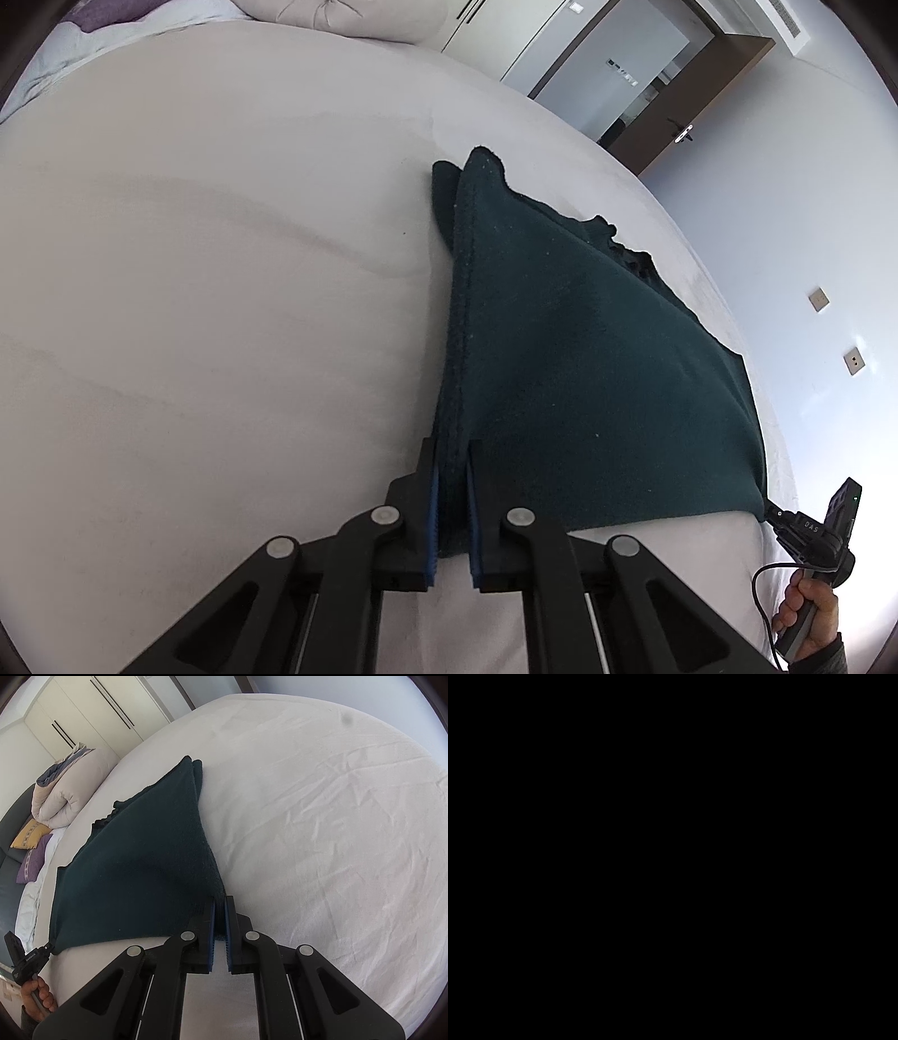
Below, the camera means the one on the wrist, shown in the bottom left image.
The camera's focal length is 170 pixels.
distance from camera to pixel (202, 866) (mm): 155
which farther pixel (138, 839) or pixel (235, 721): pixel (235, 721)
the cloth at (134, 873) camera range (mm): 187
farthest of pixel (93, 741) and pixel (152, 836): pixel (93, 741)
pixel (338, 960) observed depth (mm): 82
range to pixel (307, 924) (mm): 104
